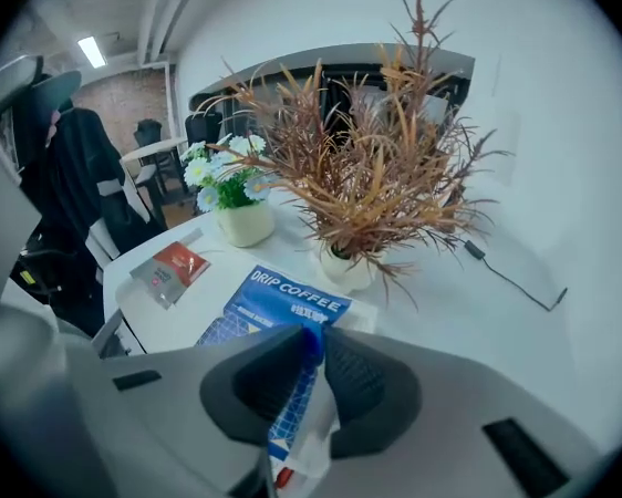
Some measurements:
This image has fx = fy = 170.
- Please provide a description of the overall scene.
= A dark-tipped gripper reaches over a white table on which blue packaging and a red and silver packet are lying. A plant with brownish leaves and a pot of pale daisy-like flowers stand farther back, and a short black cable lies to the right. The background includes dark clothing, chairs, a round table and a brick wall.
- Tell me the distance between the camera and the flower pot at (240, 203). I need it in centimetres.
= 24.9
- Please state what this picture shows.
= The picture shows a gripper over a white table that holds packets and two potted plants.
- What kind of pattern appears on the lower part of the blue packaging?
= A grid of light lines
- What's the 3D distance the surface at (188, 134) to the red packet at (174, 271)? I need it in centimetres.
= 176.8
